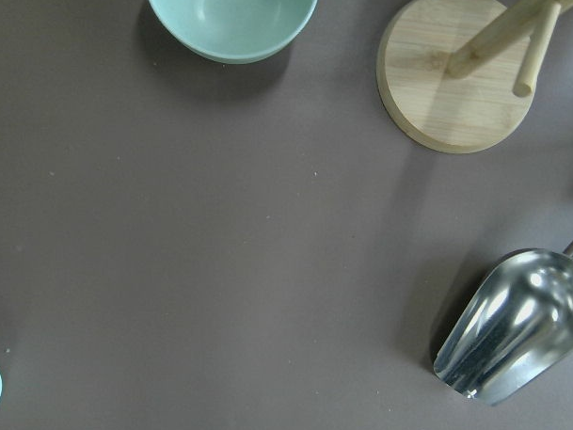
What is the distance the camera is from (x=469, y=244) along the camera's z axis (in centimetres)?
39.8

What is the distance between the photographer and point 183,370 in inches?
14.46

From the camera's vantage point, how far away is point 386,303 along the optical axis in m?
0.388

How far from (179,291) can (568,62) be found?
420mm

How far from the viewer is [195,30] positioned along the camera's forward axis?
366 millimetres

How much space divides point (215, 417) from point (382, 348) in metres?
0.155

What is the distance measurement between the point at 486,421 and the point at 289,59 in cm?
37.0

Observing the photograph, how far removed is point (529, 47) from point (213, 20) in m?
0.250

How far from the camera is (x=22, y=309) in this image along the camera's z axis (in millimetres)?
356

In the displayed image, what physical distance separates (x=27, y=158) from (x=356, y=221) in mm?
285

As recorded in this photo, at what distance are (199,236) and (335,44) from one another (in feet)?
0.688

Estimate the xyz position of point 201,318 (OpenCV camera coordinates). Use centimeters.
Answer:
(-7.2, 8.8, 37.1)

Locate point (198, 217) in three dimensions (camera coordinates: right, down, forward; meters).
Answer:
(-0.076, 0.002, 0.374)

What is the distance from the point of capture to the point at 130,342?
36.4cm

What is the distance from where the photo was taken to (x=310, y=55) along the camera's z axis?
389 millimetres

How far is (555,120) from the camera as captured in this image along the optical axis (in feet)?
1.348

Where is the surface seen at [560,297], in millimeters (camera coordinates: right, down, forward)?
(234, 71, 373)

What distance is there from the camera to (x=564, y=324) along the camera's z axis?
371 mm
